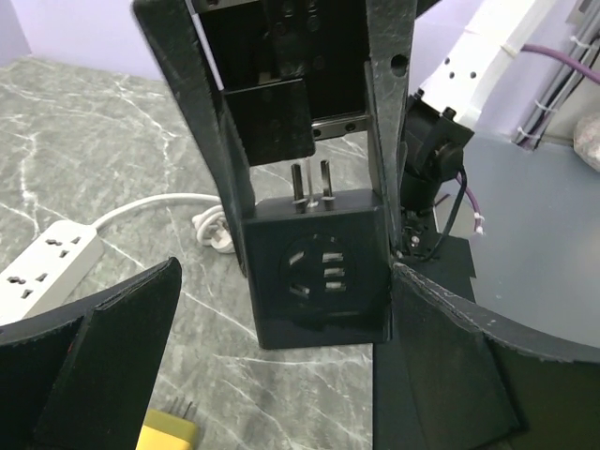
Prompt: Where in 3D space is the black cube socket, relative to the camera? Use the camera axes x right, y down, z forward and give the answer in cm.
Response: (0.7, 1.2, 14.5)

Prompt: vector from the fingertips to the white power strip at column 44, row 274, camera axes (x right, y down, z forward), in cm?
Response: (-23.2, 2.6, 19.1)

